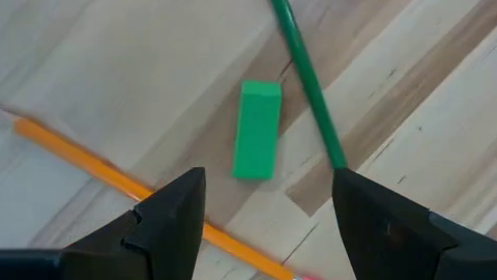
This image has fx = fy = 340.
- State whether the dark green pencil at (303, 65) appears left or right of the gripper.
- Right
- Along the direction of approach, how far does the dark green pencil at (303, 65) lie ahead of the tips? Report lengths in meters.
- 0.072m
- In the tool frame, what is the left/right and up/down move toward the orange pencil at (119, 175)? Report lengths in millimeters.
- 73mm left; 25mm down
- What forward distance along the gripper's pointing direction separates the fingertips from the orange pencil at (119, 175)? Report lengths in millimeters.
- 52mm
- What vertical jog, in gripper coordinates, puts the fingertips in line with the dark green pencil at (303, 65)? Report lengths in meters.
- 0.026m up
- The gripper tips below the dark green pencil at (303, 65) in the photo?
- Yes
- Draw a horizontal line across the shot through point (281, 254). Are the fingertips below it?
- No
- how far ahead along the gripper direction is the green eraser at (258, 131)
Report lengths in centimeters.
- 6.0cm
